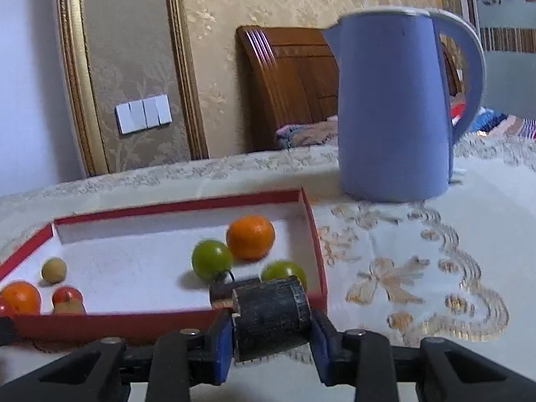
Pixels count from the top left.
**is the green tomato at [213, 260] over 1 centimetre wide
Write 1 for yes and 0 for no.**
1

**The orange at [251, 234]: how wide?**
4.2 centimetres

**depth check: the red-rimmed white tray vs the red cherry tomato at [65, 293], which is farther**
the red-rimmed white tray

**Which one's nearer, the tall blue jug or the orange at [251, 234]?**
the orange

